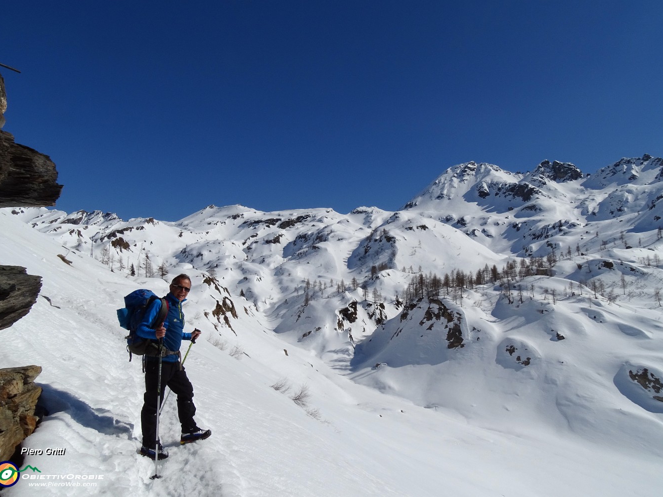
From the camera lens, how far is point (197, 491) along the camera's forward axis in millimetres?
4142

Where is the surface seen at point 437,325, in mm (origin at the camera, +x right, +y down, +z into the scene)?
(17917, 13014, 54303)

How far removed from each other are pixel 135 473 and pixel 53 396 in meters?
1.79

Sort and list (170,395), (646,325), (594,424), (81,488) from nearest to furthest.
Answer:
1. (81,488)
2. (170,395)
3. (594,424)
4. (646,325)

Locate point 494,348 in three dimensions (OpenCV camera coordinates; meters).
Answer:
(23.59, 14.44, 46.49)

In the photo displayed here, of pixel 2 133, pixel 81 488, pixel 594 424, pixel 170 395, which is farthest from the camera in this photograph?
pixel 594 424

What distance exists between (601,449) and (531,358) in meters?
12.7

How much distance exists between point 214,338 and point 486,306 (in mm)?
53639

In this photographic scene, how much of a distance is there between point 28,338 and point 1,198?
2.61 metres

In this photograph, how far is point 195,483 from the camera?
4286 mm

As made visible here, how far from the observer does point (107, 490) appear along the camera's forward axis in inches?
151

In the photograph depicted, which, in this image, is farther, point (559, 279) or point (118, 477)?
point (559, 279)

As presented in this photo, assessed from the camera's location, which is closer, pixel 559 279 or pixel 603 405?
pixel 603 405

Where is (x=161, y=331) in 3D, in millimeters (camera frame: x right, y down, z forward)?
(-2500, 1224, 4721)

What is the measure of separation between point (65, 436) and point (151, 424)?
39.2 inches

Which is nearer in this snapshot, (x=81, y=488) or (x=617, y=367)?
(x=81, y=488)

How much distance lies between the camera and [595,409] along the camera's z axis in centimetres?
3467

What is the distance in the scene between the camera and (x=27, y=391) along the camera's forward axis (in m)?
4.15

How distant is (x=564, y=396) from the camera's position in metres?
36.9

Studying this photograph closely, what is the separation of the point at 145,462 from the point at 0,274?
3487mm

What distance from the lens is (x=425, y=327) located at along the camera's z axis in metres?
55.8

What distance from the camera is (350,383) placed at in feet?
162

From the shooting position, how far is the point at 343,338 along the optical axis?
7607cm
